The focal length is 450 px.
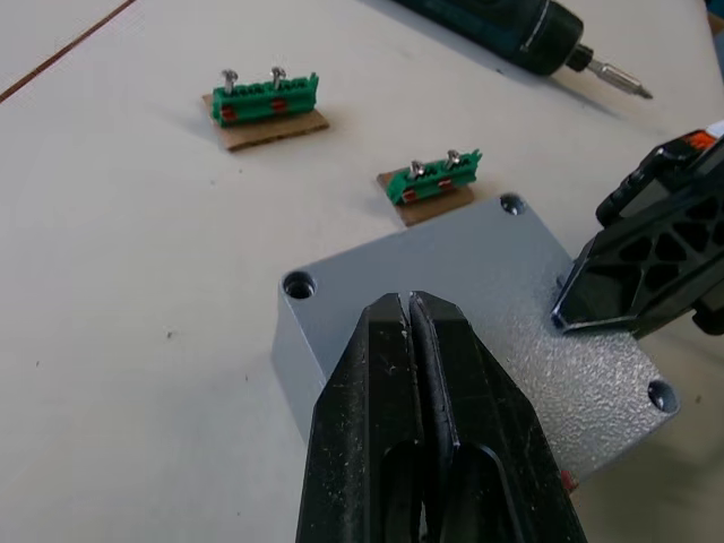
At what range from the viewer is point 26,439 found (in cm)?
12.2

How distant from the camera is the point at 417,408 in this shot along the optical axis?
0.209ft

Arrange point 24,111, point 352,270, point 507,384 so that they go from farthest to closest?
point 24,111 > point 352,270 > point 507,384

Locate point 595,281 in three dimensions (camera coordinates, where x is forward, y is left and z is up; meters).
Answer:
(0.128, -0.067, -0.003)

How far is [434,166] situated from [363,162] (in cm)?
3.5

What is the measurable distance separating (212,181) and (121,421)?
0.096 m

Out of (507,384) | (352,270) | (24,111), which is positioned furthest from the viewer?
(24,111)

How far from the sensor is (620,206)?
0.165 m

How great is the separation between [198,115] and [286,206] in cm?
5.9

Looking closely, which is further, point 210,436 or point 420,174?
point 420,174

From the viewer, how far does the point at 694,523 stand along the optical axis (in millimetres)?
169

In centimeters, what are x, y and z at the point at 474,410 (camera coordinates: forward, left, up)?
(6.3, -1.6, -2.0)

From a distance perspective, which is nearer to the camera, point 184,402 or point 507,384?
point 507,384

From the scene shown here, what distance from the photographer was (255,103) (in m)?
0.190

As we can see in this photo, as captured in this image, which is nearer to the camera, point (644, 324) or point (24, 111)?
point (644, 324)

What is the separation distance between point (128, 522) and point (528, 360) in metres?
0.115

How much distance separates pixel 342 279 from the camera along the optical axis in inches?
4.55

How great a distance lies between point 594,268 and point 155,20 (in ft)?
0.739

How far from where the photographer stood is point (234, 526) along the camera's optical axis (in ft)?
0.414

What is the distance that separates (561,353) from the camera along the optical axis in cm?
11.4

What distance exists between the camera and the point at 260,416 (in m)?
0.143

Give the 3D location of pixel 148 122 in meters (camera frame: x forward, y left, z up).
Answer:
(0.186, 0.090, 0.062)

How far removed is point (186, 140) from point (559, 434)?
0.174 metres
